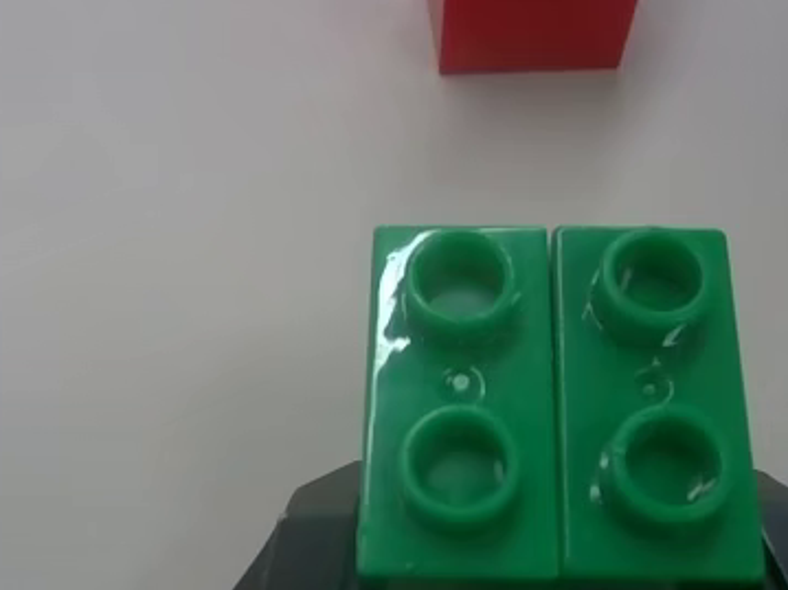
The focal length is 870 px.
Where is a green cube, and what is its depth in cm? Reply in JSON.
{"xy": [459, 371], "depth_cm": 7.5}
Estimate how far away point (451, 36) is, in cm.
13.5
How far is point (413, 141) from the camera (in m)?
0.137
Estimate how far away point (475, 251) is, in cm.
7.8
